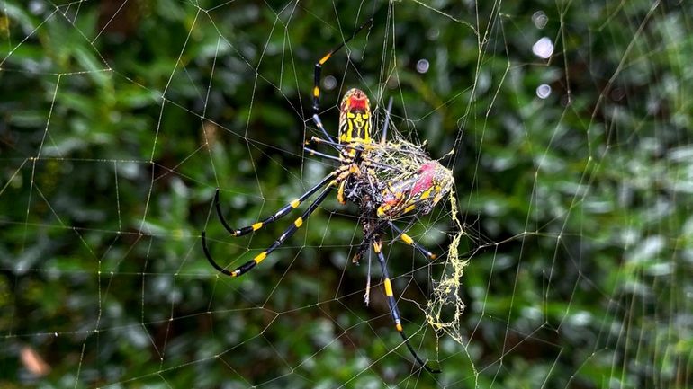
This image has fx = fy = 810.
How wide does the hand have to open to take the joro spider seen at <361, 183>? Roughly is fine.
6cm
what is distance of the joro spider seen at <361, 183> to the camera
Roughly is fine.
22cm
